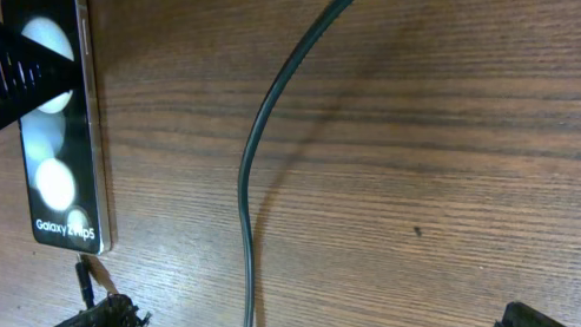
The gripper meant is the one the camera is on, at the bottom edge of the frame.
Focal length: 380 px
Is the phone @ <45, 7> leftward or rightward of the gripper? Left
For alignment with the phone @ <45, 7>, how much vertical motion in the tool frame does the gripper need? 0.070 meters up
